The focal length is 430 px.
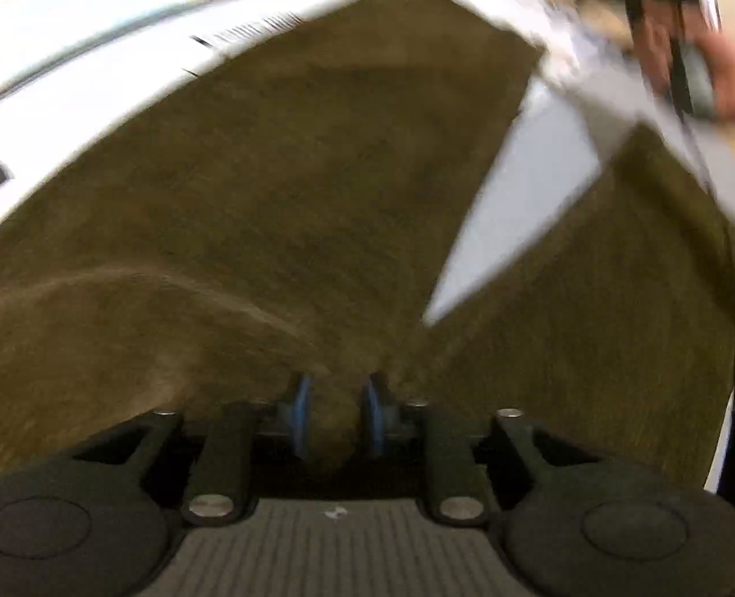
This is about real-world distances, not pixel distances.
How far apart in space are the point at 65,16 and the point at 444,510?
52.2 centimetres

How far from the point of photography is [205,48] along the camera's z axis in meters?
0.309

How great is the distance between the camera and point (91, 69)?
268mm

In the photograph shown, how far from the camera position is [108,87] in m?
0.262

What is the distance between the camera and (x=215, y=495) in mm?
62

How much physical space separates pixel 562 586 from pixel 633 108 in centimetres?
66.2

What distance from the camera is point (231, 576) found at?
0.149ft

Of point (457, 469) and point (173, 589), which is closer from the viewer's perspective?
point (173, 589)

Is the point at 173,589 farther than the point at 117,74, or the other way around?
the point at 117,74

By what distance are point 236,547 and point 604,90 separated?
0.658 m

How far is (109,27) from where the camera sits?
29.3 cm

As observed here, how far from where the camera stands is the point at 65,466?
0.060m

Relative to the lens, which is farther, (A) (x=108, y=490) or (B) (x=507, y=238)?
(B) (x=507, y=238)

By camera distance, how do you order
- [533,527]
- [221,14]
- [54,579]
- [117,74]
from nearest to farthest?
1. [54,579]
2. [533,527]
3. [117,74]
4. [221,14]

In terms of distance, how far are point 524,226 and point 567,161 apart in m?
0.125

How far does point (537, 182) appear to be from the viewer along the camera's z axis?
32.3cm

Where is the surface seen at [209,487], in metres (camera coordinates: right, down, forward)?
(-0.027, 0.033, 0.065)

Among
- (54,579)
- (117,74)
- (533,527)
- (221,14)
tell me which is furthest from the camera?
(221,14)

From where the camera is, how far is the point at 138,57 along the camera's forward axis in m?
0.286

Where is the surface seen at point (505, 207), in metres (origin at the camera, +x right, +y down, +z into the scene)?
(0.102, -0.066, 0.295)

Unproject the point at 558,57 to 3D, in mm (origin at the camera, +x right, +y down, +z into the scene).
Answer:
(281, -340, 495)

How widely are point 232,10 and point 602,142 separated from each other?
1.394 feet

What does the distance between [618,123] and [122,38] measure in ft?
1.886
